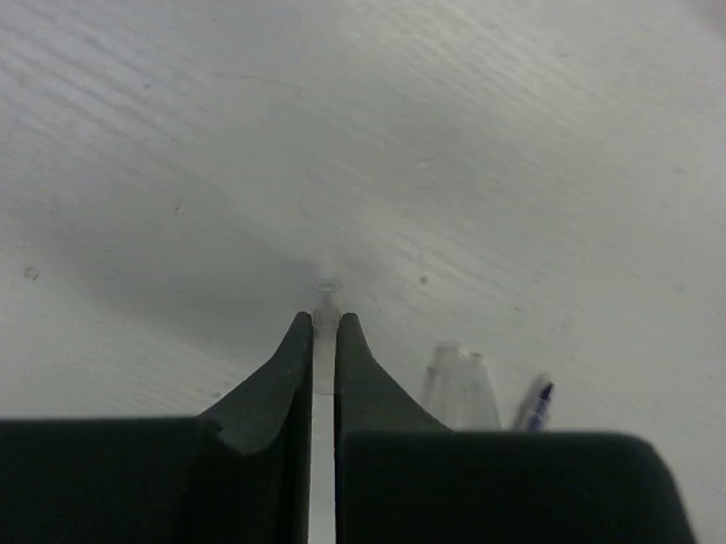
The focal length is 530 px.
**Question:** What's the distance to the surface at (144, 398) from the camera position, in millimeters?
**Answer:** About 166 mm.

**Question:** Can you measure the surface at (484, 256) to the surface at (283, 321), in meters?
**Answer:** About 0.062 m.

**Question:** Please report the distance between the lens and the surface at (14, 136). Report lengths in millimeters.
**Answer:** About 130 mm.

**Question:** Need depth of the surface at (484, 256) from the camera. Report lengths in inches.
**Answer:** About 6.2 in.

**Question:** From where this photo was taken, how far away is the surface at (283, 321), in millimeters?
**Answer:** About 159 mm.

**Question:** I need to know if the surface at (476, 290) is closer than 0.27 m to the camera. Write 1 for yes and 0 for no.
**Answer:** 1

